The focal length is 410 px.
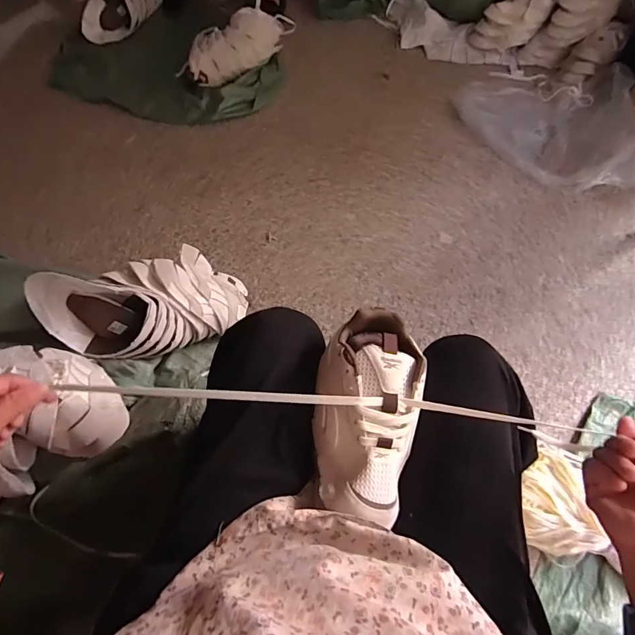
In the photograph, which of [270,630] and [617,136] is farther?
[617,136]

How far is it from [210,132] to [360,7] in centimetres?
87.8

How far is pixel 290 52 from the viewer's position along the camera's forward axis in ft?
4.779

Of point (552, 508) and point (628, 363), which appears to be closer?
point (552, 508)

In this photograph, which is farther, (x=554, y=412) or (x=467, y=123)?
(x=467, y=123)

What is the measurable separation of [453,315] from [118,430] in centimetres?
73.5

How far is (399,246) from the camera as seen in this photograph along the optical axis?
1053mm

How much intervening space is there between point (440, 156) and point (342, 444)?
107.9cm

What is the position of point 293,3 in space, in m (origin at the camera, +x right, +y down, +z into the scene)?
(-0.096, -1.252, 1.640)

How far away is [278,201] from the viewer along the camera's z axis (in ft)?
3.694

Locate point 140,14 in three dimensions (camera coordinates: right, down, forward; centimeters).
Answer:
(-65.9, -112.3, 152.1)

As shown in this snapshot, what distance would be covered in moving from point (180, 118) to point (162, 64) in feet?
0.936

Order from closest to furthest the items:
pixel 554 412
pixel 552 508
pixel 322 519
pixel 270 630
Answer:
pixel 270 630
pixel 322 519
pixel 552 508
pixel 554 412

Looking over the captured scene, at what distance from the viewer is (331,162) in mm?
1199

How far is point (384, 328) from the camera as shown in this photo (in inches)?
17.62

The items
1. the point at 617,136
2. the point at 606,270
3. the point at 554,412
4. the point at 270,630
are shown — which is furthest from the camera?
the point at 617,136

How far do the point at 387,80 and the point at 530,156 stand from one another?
54.8 cm

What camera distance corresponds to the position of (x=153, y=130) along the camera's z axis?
126.3 cm

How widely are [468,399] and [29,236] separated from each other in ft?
3.775

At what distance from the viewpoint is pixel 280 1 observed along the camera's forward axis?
1.608 meters

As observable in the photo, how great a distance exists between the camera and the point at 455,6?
155.1cm

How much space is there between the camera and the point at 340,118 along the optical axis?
128.1 centimetres

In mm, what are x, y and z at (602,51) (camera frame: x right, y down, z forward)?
(904, -842, 1308)
